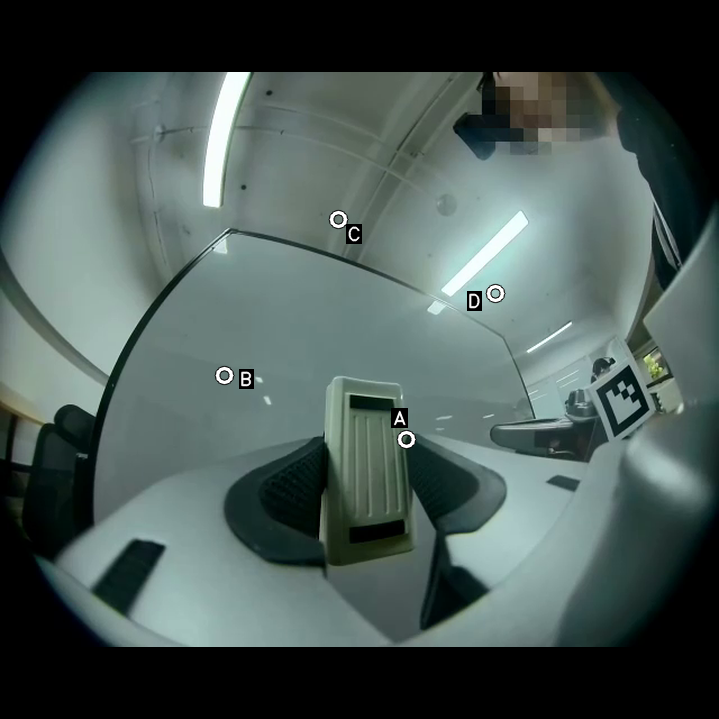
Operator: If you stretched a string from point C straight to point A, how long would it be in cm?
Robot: Close to 244.2cm.
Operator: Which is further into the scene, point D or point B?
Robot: The farther one is point D.
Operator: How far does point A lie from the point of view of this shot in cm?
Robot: I'd say 9.8cm.
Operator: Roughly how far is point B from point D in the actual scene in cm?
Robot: Somewhere around 403.5cm.
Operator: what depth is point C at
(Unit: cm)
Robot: 176.1cm, roughly.
